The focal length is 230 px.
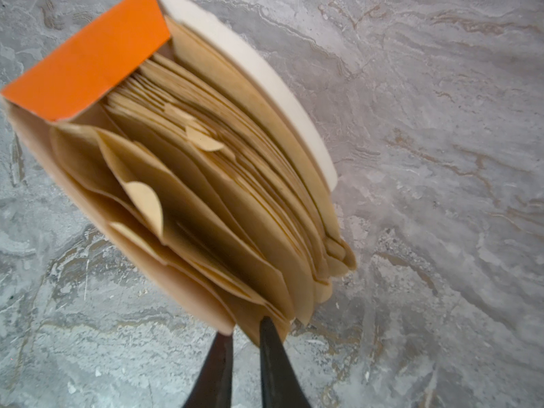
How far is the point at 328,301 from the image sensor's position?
0.151 m

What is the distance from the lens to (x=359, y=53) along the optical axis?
0.645ft

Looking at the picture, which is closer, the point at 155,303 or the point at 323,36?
the point at 155,303

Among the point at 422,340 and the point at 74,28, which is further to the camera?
the point at 74,28

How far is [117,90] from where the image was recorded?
2.65 inches

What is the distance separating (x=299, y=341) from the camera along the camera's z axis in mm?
145

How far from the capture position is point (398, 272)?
0.509 ft

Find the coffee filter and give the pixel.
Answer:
[203,230]

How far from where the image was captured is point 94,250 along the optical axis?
15.9cm

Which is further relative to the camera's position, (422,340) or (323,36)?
(323,36)

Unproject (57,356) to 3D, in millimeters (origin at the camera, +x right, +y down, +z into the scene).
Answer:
(-148, 99, 142)

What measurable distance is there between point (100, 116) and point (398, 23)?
0.241 m

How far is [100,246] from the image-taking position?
159 mm

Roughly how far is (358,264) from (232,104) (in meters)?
0.126

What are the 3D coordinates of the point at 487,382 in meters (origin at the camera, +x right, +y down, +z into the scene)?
(0.117, 0.092, 0.142)

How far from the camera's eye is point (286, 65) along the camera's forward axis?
0.641 feet

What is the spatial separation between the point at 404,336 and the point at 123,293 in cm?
18.4

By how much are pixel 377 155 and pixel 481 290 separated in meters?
0.097
